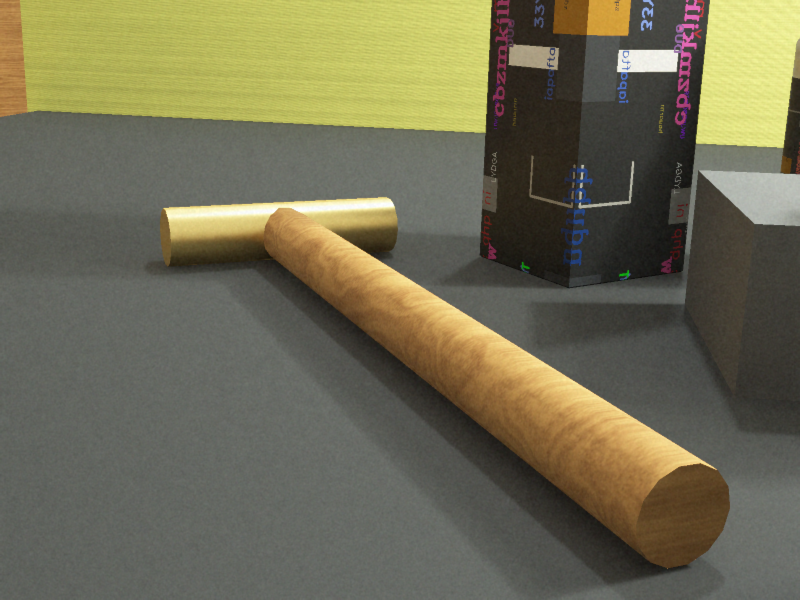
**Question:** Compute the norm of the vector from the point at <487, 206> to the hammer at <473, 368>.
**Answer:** 223 mm

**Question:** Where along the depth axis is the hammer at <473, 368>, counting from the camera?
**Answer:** 301 mm

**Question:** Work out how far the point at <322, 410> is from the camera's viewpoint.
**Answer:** 322 mm

